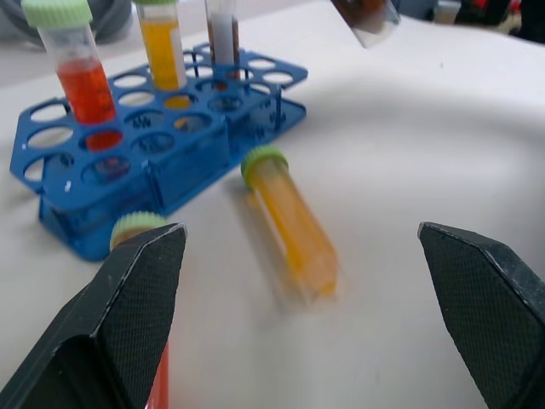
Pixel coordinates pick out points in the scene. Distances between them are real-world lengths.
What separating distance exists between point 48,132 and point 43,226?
0.078m

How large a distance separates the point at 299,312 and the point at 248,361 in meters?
0.036

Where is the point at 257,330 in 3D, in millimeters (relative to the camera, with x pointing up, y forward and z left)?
(-62, 168, 8)

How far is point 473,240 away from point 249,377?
11.6 centimetres

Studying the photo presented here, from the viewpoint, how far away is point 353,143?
0.970 feet

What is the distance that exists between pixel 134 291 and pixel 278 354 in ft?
0.356

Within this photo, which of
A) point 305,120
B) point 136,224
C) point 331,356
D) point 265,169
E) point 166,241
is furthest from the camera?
point 305,120

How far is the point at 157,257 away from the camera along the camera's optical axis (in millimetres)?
81

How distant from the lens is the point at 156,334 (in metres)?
0.077

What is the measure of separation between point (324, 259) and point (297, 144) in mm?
145

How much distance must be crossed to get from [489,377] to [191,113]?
0.241 meters

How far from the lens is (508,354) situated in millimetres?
64

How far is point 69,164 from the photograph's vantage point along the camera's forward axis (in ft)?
0.706

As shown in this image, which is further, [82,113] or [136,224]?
[82,113]

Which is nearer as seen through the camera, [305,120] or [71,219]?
[71,219]

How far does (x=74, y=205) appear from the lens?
183mm

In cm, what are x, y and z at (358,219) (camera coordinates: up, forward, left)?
(-0.9, 22.4, -5.6)

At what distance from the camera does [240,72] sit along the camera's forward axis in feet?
1.152

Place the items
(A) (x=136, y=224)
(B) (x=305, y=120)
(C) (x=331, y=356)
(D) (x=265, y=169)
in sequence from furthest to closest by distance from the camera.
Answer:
1. (B) (x=305, y=120)
2. (D) (x=265, y=169)
3. (A) (x=136, y=224)
4. (C) (x=331, y=356)

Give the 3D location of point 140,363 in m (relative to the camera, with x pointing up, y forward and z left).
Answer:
(-0.033, 0.069, 0.027)

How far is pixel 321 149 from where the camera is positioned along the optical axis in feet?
0.952

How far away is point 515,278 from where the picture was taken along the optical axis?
2.54 inches

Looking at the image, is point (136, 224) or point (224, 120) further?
point (224, 120)
